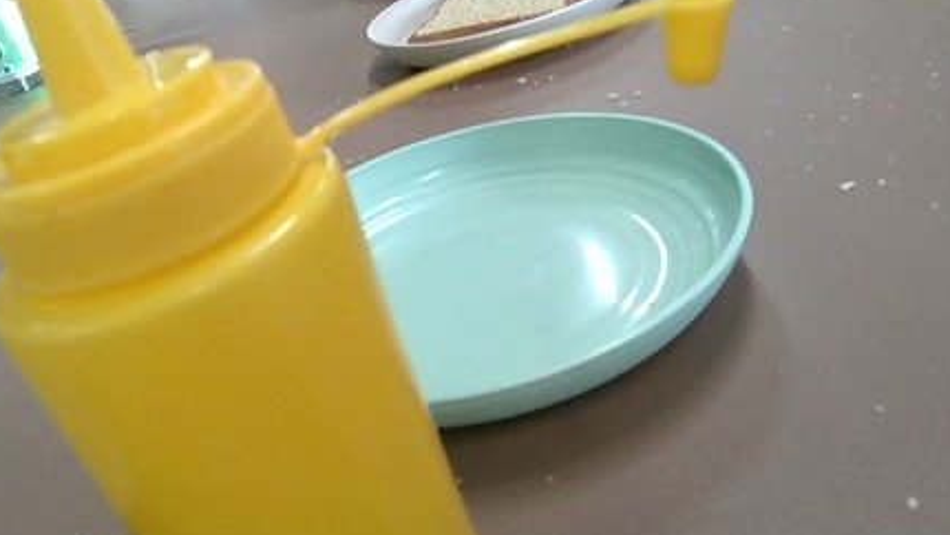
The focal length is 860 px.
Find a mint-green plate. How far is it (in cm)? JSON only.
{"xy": [549, 246], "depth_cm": 33.7}
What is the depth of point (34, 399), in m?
0.364
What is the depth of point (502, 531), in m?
0.227
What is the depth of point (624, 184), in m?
0.352
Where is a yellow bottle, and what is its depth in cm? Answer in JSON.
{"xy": [191, 306], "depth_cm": 8.0}
